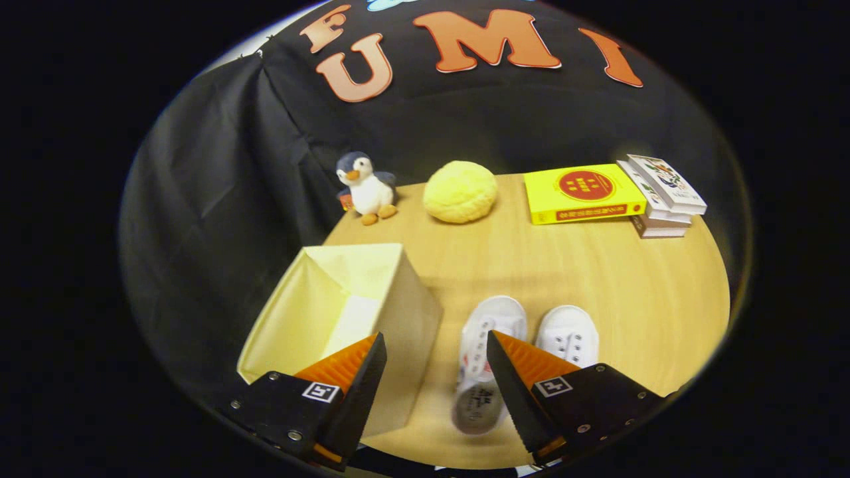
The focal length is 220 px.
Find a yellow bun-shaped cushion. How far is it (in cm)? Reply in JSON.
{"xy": [459, 196], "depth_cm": 40.8}
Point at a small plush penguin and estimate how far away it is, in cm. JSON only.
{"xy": [370, 183], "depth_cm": 52.2}
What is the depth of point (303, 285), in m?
0.30
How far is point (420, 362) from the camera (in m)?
0.26
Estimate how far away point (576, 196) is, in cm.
35.5
